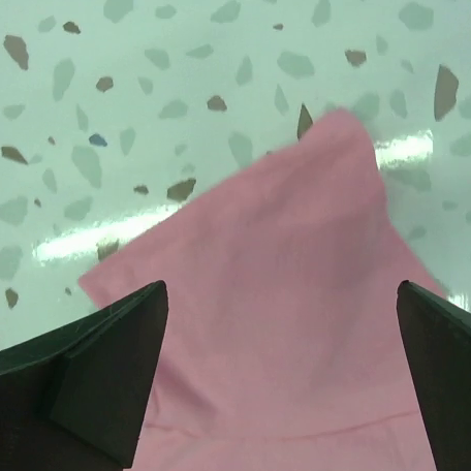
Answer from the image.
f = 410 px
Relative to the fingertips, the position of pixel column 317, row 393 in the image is lower.
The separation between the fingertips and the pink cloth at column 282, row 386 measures 117 millimeters.
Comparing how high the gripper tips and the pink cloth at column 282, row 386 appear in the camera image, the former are higher.
